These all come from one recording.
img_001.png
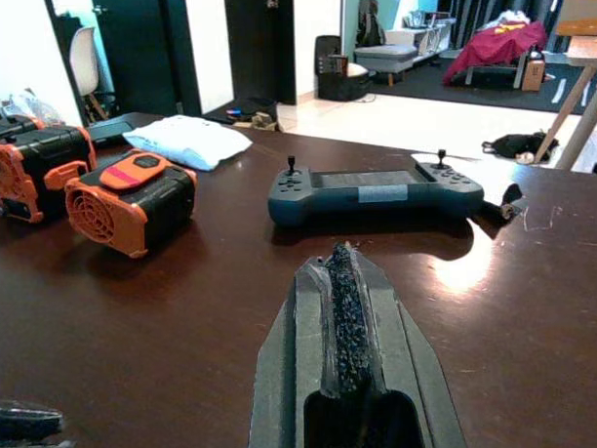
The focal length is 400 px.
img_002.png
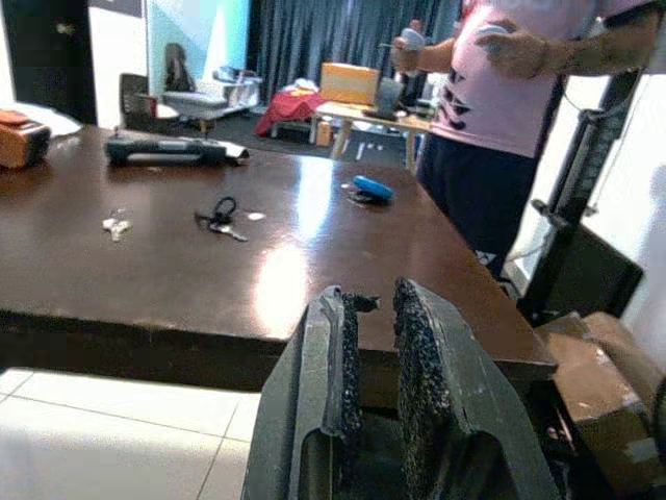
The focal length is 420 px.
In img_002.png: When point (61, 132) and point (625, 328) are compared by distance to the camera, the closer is point (61, 132).
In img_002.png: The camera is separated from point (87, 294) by 38cm.
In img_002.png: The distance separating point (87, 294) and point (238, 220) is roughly 23cm.
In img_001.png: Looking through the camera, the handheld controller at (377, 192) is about 38cm away.
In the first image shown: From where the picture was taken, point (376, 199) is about 39cm away.
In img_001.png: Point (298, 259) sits 36cm from the camera.
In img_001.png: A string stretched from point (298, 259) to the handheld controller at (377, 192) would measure 10cm.
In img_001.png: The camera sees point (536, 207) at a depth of 43cm.
